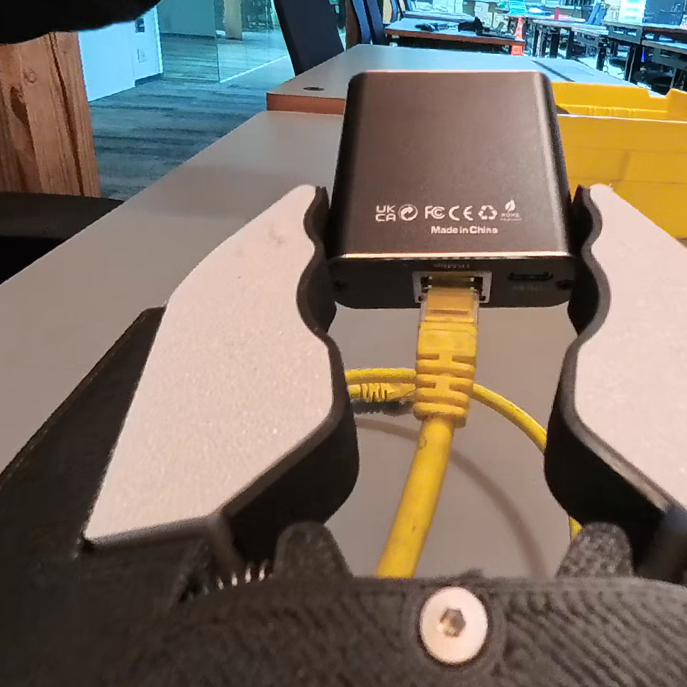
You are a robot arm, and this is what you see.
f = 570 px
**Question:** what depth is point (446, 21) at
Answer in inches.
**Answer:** It's roughly 145.9 inches from the lens.

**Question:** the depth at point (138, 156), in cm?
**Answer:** About 317.6 centimetres.

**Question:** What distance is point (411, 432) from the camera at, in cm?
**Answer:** Roughly 25.6 centimetres from the viewpoint.

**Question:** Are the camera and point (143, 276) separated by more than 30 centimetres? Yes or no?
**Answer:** Yes.

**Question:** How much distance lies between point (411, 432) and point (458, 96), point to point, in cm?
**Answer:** 16.0 centimetres

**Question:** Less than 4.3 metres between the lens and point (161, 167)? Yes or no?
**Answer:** Yes.

